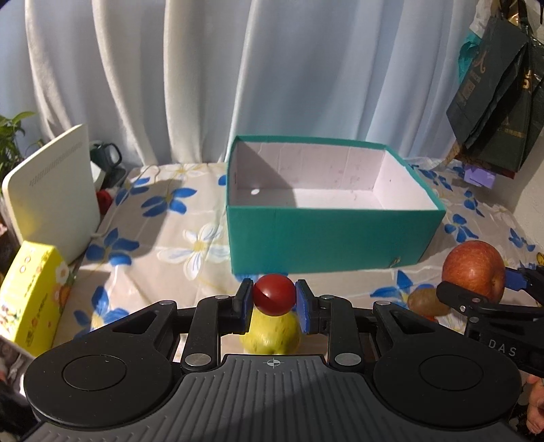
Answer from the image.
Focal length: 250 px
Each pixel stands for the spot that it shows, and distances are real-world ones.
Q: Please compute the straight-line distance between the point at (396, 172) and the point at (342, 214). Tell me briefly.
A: Around 22.1 cm.
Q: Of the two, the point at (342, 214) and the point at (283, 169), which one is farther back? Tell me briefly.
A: The point at (283, 169).
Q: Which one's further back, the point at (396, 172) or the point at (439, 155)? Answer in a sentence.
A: The more distant is the point at (439, 155).
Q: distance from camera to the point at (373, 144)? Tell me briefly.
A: 43.4 cm or so.
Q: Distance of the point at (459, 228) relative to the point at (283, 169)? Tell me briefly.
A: Around 39.0 cm, point to point.
